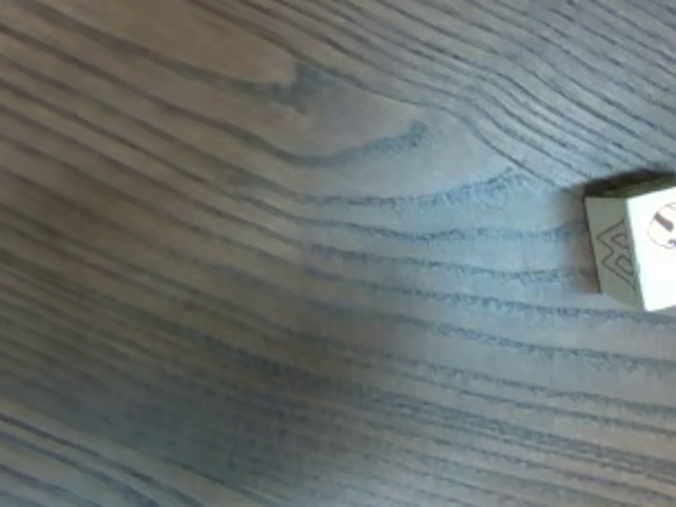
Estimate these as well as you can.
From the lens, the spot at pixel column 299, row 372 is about 21.4cm away.
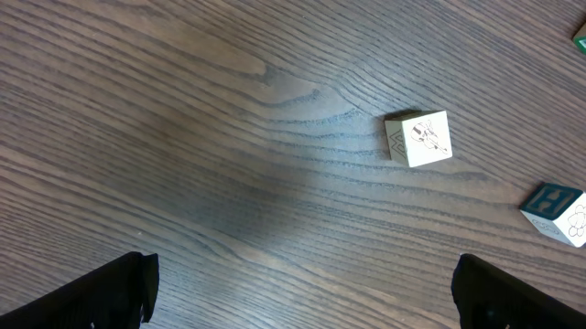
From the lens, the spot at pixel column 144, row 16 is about 19.0cm away.
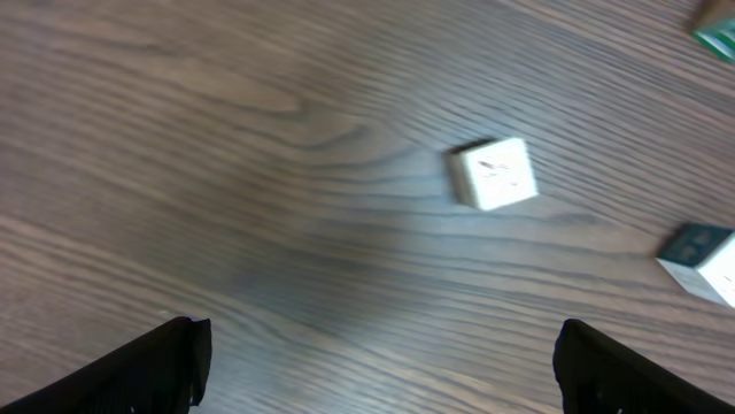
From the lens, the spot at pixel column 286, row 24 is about 20.7cm away.
